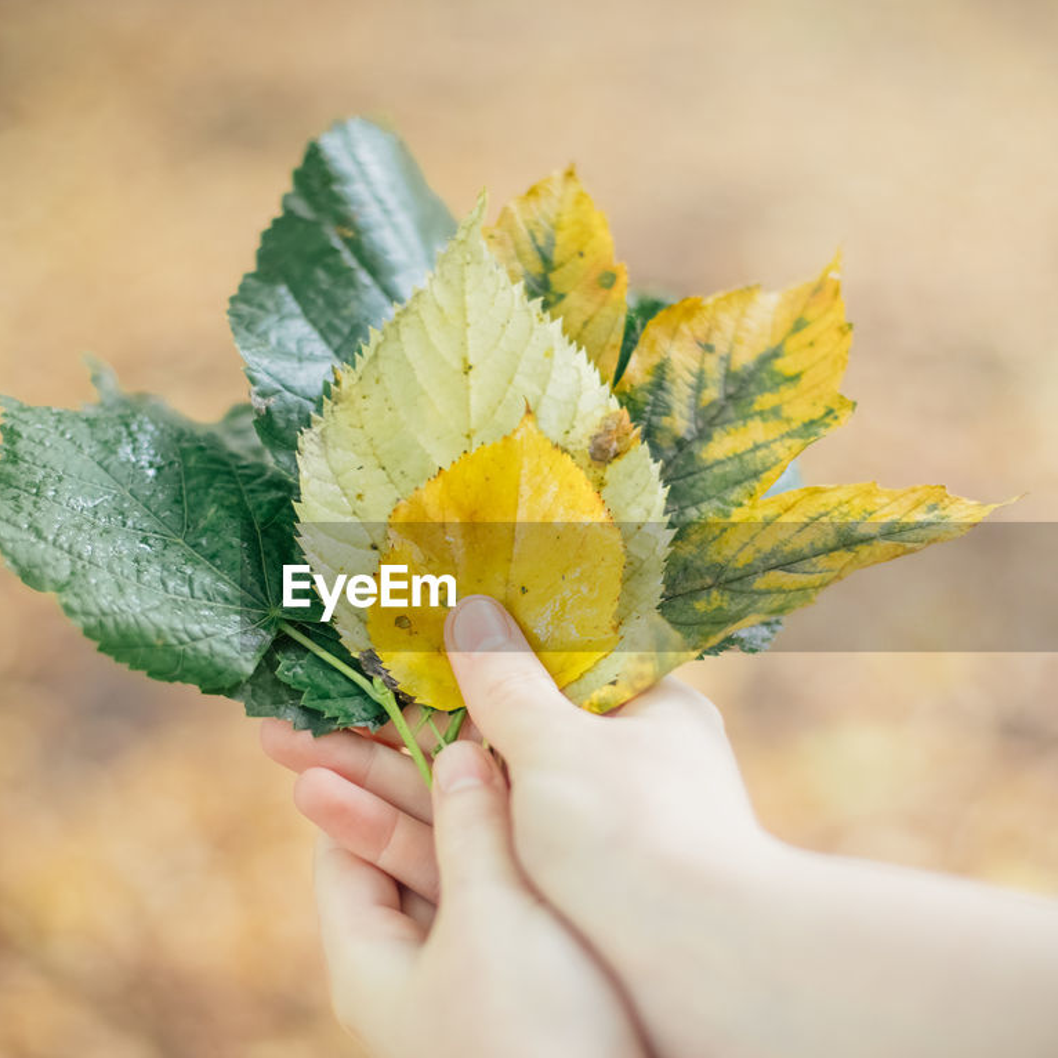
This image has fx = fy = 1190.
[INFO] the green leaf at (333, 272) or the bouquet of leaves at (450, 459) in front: The bouquet of leaves.
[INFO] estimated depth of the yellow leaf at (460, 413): 23.6 centimeters.
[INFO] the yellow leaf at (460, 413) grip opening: 7.7 centimeters.
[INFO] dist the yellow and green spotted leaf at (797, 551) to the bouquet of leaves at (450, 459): 7.2 centimeters.
